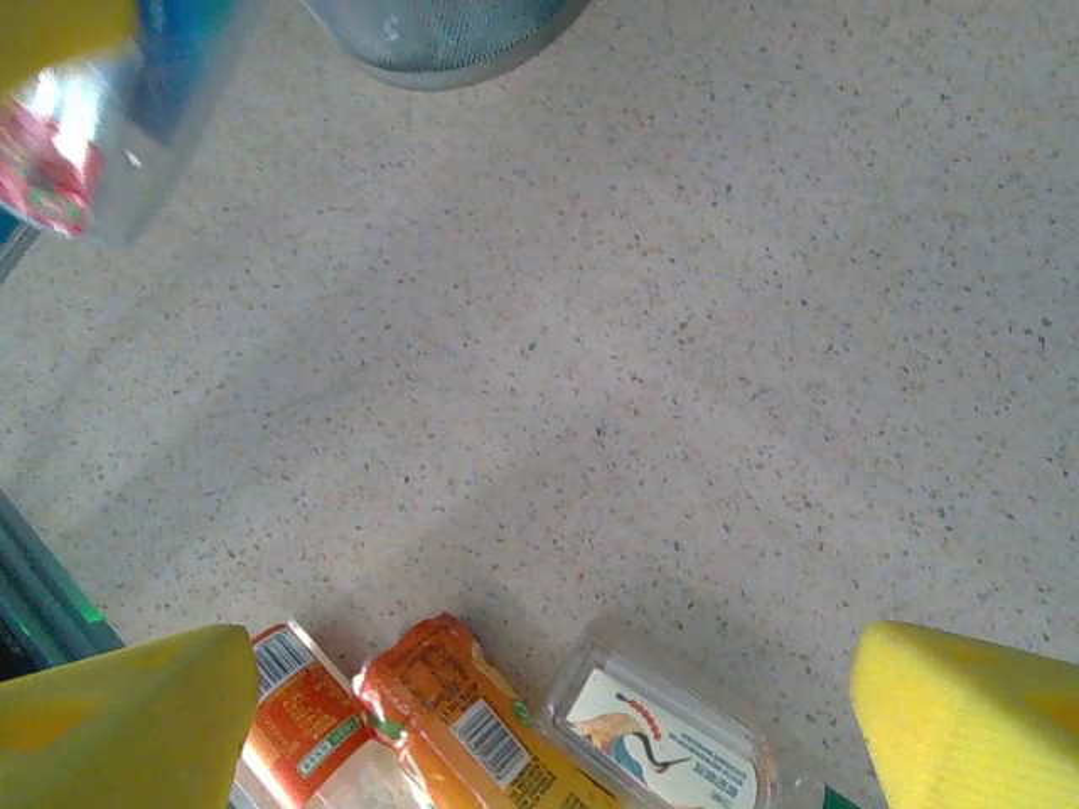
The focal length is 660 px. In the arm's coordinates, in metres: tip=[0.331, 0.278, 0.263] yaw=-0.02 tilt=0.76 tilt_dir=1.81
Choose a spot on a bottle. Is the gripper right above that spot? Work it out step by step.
Bottle: pixel (653, 728)
Where the gripper would land: (670, 610)
Error right in the image ≈ -0.005 m
Error up in the image ≈ -0.044 m
Image right, in the arm's axes = (cos(yaw), sin(yaw)) = (cos(-0.02), sin(-0.02)) = (1.000, -0.020)
Image up, in the arm's axes = (-sin(yaw), cos(yaw)) = (0.020, 1.000)
Move = error right · image right + error up · image up = -0.005 · (1.000, -0.020) + (-0.044) · (0.020, 1.000) = (-0.006, -0.044) m
Goal = tip + move = (0.331, 0.278) + (-0.006, -0.044) = (0.325, 0.234) m
Distance to move = √((-0.006)² + (-0.044)²) = 0.044 m
Lined up (within 0.02 m)? 0.044 ≥ 0.02, so no
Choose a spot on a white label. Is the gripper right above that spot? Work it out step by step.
White label: pixel (692, 771)
Where the gripper would land: (670, 610)
Error right in the image ≈ 0.009 m
Error up in the image ≈ -0.060 m
Image right, in the arm's axes = (cos(yaw), sin(yaw)) = (cos(-0.02), sin(-0.02)) = (1.000, -0.020)
Image up, in the arm's axes = (-sin(yaw), cos(yaw)) = (0.020, 1.000)
Move = error right · image right + error up · image up = 0.009 · (1.000, -0.020) + (-0.060) · (0.020, 1.000) = (0.008, -0.060) m
Goal = tip + move = (0.331, 0.278) + (0.008, -0.060) = (0.339, 0.218) m
Distance to move = √(0.008² + (-0.060)²) = 0.061 m
Lined up (within 0.02 m)? 0.061 ≥ 0.02, so no
